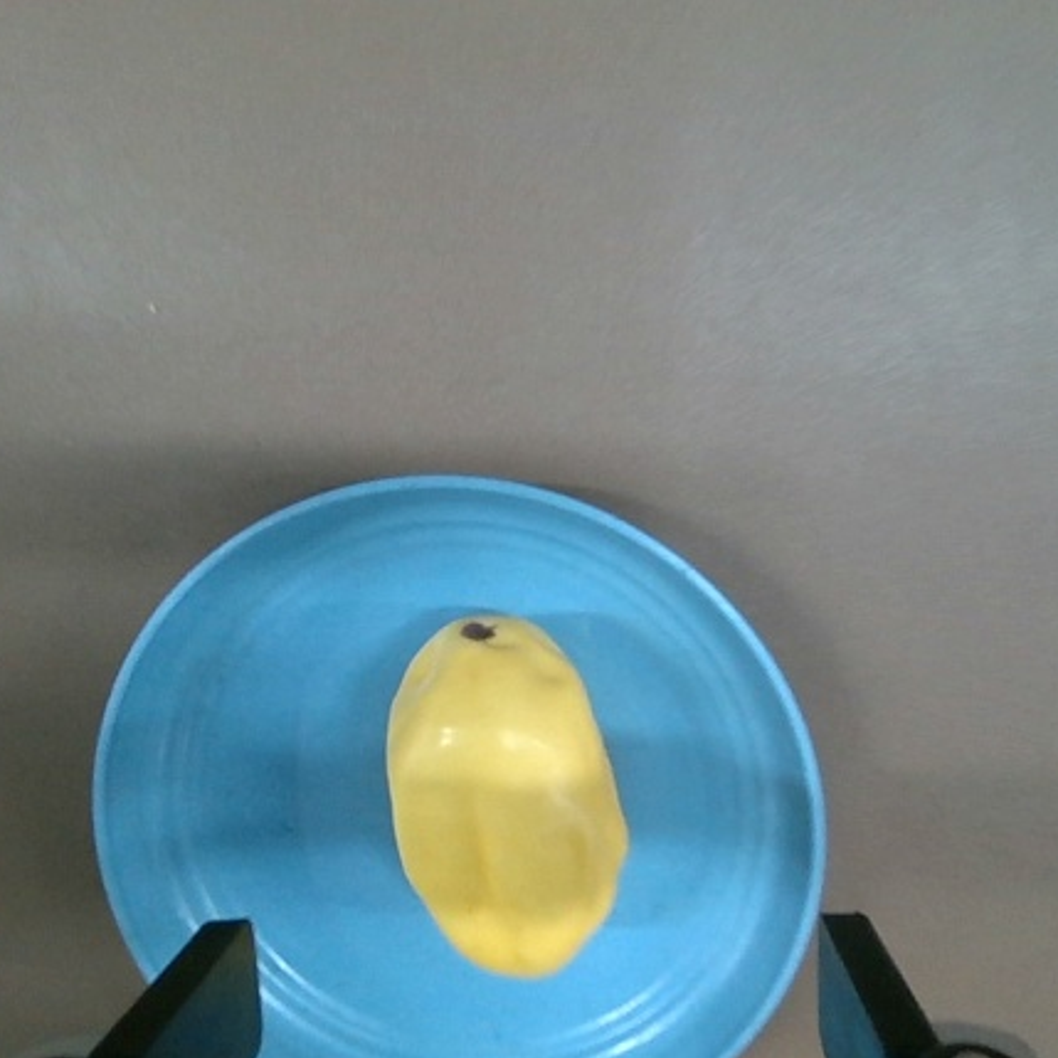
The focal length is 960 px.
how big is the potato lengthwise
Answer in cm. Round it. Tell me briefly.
From one end to the other, the potato is roughly 8 centimeters.
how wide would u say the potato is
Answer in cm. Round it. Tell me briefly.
To grasp the potato, the gripper must open about 5 centimeters.
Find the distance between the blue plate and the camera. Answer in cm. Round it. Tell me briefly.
The camera sees the blue plate at a depth of 27 centimeters.
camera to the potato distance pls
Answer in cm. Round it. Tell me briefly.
The potato lies at roughly 21 centimeters from the camera.
